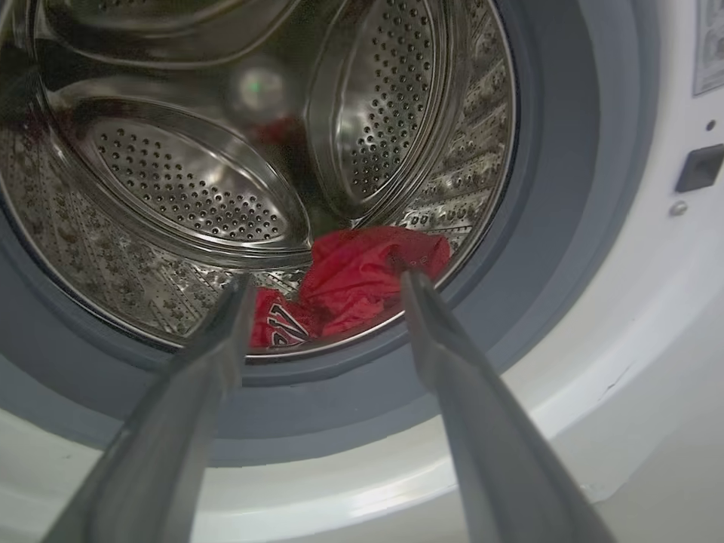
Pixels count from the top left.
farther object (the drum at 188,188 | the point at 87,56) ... The drum at 188,188.
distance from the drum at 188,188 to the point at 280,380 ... 35.8 cm.
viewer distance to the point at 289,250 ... 61.0 cm.
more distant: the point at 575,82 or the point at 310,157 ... The point at 310,157.
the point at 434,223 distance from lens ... 51.8 cm.
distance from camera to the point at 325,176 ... 55.7 cm.
